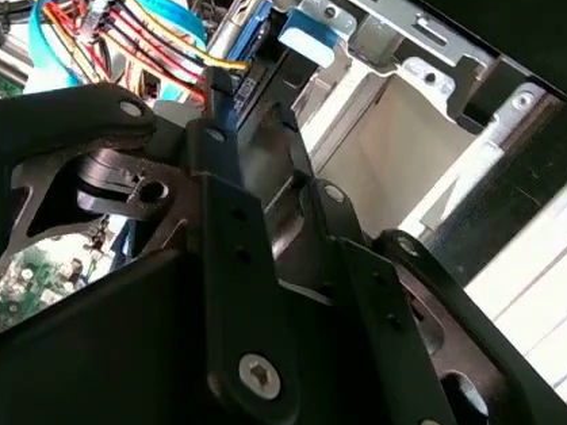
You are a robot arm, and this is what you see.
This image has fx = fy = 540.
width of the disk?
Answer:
Roughly 10 millimeters.
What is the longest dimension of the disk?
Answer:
Roughly 16 millimeters.
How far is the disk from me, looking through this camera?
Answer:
Roughly 153 millimeters.
